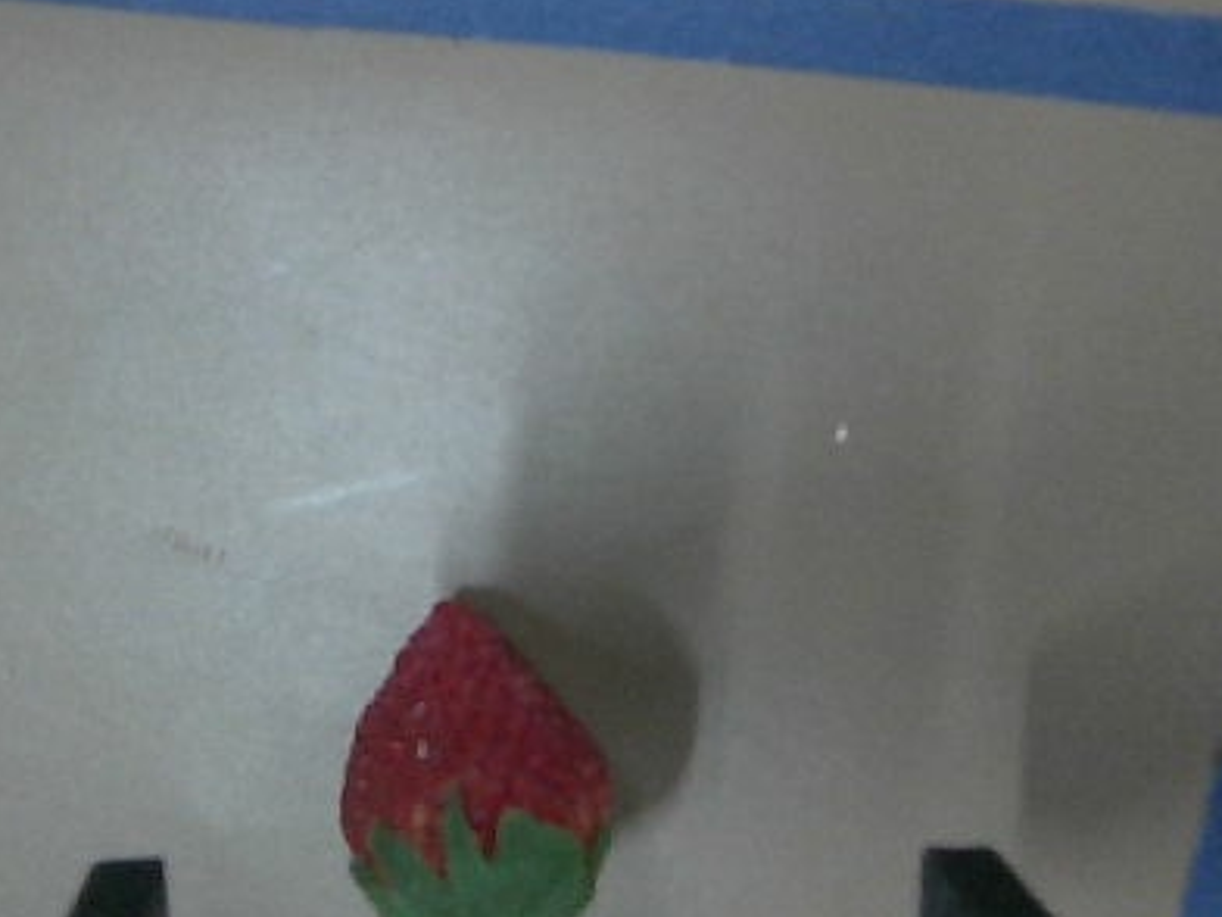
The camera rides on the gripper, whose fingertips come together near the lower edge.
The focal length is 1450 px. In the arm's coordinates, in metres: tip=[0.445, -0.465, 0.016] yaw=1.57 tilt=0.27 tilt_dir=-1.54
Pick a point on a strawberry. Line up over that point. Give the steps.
Strawberry: pixel (475, 793)
Where the gripper would land: (537, 906)
Gap right in the picture ≈ -0.005 m
Gap up in the picture ≈ 0.015 m
Picture right, in the arm's axes = (cos(yaw), sin(yaw)) = (cos(1.57), sin(1.57)) = (0.001, 1.000)
Picture up, in the arm's axes = (-sin(yaw), cos(yaw)) = (-1.000, 0.001)
Move = gap right × picture right + gap up × picture up = -0.005 × (0.001, 1.000) + 0.015 × (-1.000, 0.001) = (-0.015, -0.005) m
Goal = tip + move = (0.445, -0.465) + (-0.015, -0.005) = (0.430, -0.470) m
Length of the move = √((-0.015)² + (-0.005)²) = 0.016 m
Lined up before the move (within 0.02 m)? 0.016 < 0.02, so yes
